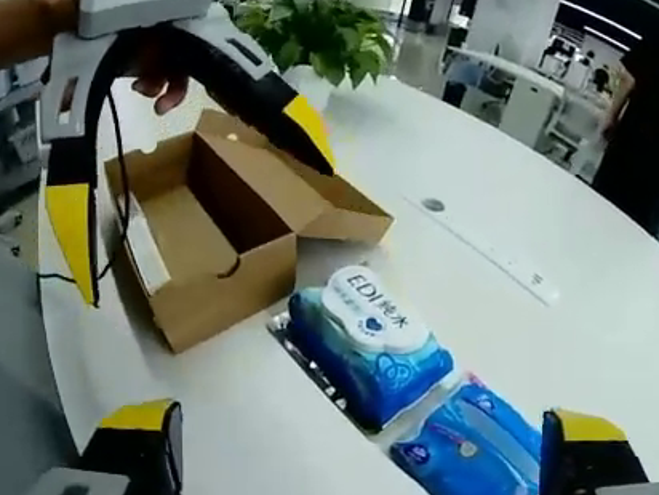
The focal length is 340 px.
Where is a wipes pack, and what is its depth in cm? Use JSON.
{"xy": [379, 354], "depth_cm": 27.0}
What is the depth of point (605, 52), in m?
4.14
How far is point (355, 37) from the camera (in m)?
0.61
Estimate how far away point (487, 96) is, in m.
3.86
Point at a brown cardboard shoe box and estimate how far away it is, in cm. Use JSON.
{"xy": [223, 205], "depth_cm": 43.2}
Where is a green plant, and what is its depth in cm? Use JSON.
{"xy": [330, 34], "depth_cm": 62.2}
